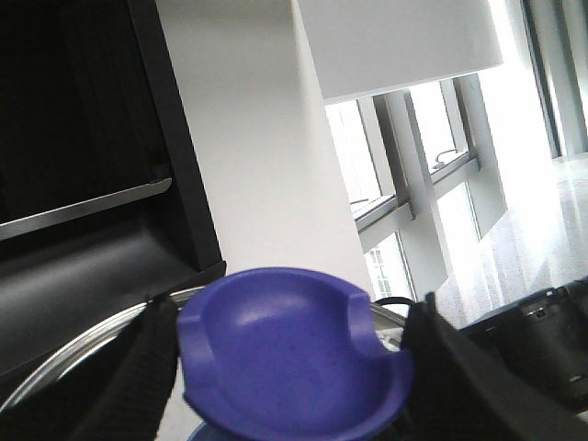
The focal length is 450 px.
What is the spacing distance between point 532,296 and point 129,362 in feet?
0.814

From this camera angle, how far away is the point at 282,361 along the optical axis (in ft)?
0.339

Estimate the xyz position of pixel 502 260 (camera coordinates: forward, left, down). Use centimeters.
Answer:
(115.1, -52.6, 15.3)

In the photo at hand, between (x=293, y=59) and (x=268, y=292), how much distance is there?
67.4 centimetres

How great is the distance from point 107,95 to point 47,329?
0.232m

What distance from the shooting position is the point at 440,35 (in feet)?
5.025

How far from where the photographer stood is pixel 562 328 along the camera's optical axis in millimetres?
245

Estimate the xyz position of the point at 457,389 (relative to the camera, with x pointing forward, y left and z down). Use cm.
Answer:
(7.8, -2.8, 3.2)

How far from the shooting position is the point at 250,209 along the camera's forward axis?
2.074 feet

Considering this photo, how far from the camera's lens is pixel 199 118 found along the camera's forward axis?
0.578 metres

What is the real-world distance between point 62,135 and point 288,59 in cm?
39.5

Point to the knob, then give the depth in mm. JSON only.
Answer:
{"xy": [294, 363], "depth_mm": 103}

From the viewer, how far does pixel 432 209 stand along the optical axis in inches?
66.97

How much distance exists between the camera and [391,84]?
1231 millimetres

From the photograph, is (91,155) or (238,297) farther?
(91,155)

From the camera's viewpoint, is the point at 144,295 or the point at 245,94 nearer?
the point at 144,295

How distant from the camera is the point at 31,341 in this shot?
36.8cm

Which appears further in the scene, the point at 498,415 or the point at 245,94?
the point at 245,94
